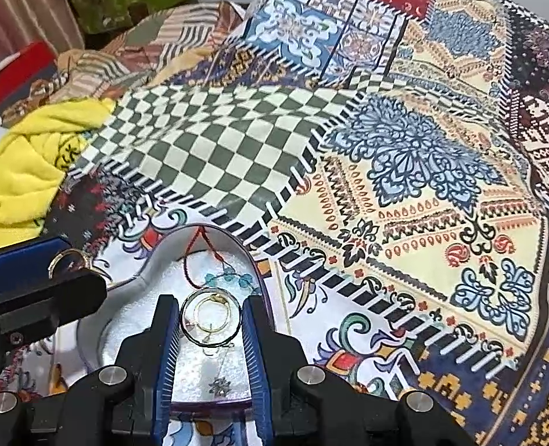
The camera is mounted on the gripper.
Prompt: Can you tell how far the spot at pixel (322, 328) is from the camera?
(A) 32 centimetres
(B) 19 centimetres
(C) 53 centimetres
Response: B

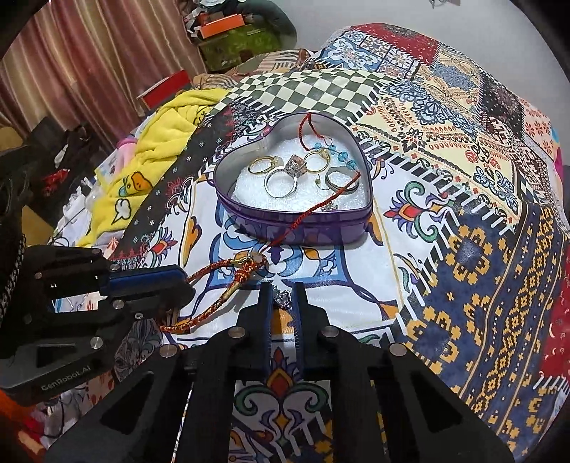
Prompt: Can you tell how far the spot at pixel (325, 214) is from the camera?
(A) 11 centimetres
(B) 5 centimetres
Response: A

